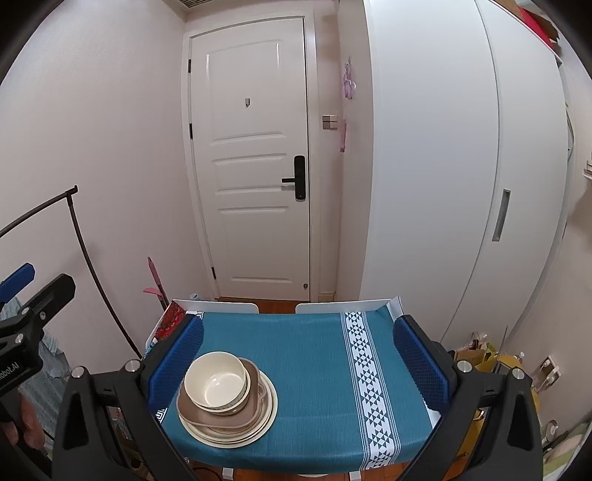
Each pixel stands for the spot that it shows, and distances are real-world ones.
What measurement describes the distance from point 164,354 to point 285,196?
1.460 meters

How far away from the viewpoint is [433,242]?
731mm

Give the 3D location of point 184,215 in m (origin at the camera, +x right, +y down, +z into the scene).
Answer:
(-0.724, -0.235, 1.379)

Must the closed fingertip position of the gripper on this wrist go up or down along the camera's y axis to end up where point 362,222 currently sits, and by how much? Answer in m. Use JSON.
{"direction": "up", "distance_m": 0.145}

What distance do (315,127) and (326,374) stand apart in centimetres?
134.3

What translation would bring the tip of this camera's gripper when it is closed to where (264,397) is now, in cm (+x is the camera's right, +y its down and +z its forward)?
(-5.5, 23.8, 23.0)

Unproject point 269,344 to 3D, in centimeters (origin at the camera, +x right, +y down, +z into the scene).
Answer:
(-5.9, 22.7, 51.8)

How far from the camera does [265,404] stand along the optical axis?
34.9 centimetres

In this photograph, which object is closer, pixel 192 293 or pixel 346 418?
pixel 346 418

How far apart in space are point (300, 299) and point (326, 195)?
0.864 m

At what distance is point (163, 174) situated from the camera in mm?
1104

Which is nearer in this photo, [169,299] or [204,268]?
[169,299]

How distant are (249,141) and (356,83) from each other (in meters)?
0.819

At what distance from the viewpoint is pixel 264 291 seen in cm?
181.6

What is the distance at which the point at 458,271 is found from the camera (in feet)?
2.527

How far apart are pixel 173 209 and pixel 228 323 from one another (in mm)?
977

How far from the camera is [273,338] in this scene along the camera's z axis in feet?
1.760

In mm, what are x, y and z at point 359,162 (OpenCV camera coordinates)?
(260, -346, 823)

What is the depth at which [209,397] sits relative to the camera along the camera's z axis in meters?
0.355

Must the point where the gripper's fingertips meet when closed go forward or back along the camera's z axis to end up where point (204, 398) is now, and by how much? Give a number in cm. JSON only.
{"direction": "forward", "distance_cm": 22.0}

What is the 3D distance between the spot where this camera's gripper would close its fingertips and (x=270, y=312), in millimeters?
1663

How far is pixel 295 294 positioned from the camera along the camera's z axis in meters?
1.815

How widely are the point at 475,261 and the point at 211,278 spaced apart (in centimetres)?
177.1

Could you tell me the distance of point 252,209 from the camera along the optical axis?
1.526 m

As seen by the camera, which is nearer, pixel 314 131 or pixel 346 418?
pixel 346 418

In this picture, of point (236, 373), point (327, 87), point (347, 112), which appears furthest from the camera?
point (327, 87)

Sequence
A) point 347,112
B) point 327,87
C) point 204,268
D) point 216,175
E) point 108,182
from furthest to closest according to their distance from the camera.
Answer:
1. point 204,268
2. point 216,175
3. point 327,87
4. point 347,112
5. point 108,182
